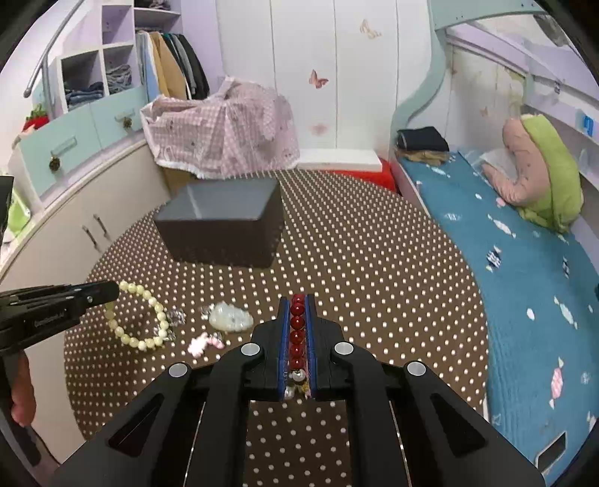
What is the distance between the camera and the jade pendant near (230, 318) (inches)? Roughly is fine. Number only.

8

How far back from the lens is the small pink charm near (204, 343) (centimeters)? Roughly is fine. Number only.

19

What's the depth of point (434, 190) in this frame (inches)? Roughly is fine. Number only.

37

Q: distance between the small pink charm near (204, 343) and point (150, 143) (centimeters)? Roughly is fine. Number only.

108

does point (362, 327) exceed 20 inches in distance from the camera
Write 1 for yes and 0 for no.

0

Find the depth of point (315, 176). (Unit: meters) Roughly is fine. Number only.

0.44

